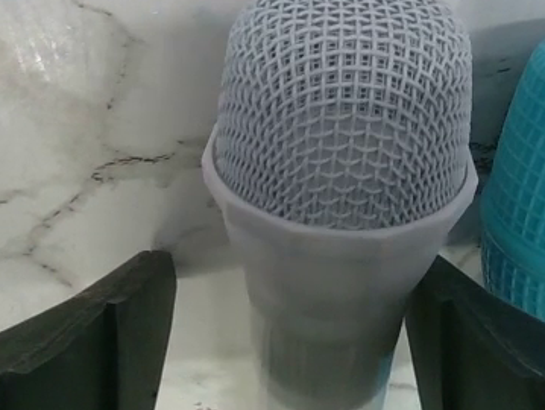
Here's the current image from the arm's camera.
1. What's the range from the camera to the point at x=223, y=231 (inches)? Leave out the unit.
6.0
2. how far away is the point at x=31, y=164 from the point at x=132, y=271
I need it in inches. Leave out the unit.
1.4
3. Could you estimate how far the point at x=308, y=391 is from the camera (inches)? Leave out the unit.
5.0
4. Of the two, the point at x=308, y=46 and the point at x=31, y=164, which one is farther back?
point at x=31, y=164
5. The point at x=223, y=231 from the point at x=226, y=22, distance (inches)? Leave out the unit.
2.1
